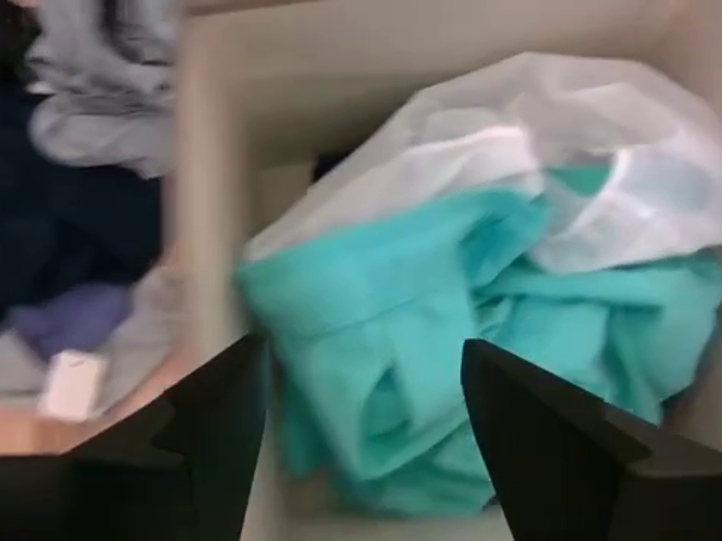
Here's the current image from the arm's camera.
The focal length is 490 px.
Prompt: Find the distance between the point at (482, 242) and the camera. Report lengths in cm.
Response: about 25.0 cm

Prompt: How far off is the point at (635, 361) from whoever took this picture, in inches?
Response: about 10.7 in

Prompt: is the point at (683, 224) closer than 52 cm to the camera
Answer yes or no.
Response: yes

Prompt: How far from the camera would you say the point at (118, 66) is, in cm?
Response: about 38.0 cm

